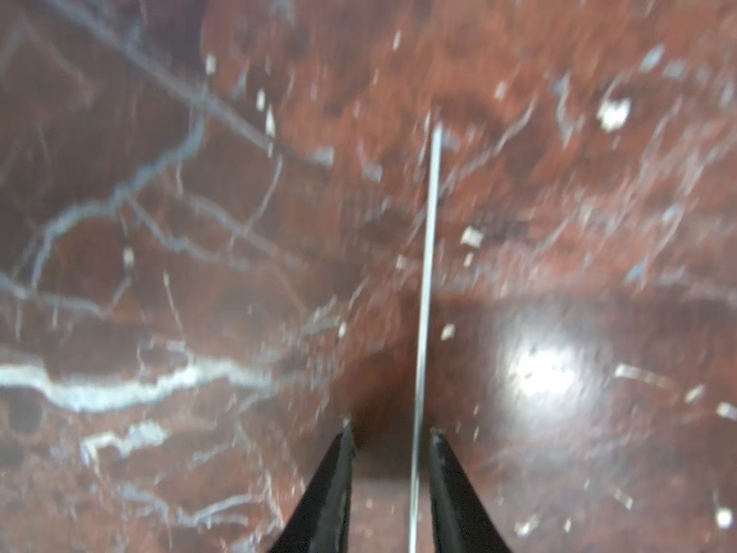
Input: From the camera, how far is the spot at pixel (417, 310)? No need to be exact.
Output: About 9 centimeters.
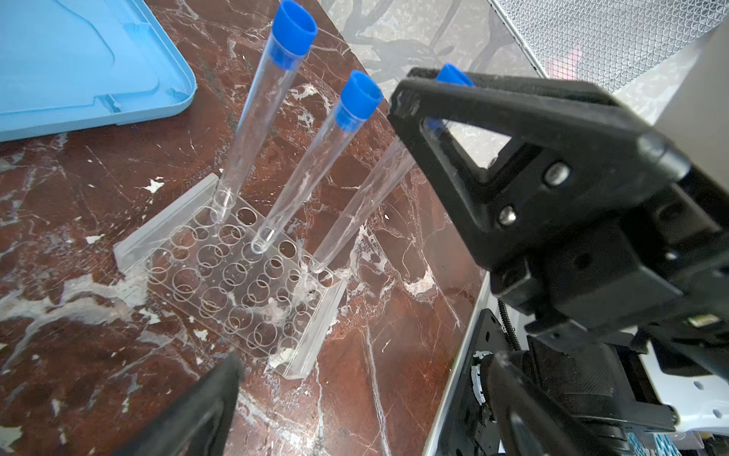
Input: From the camera, how far is the spot at pixel (301, 345)? No need to be exact.
Output: About 21 centimeters.
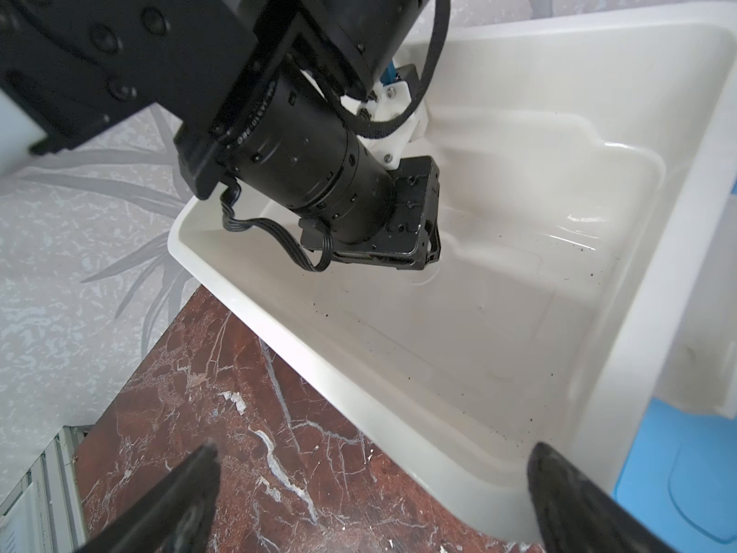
Input: From the camera, how far is the spot at pixel (380, 36)? No need to be exact.
Output: About 14 centimeters.
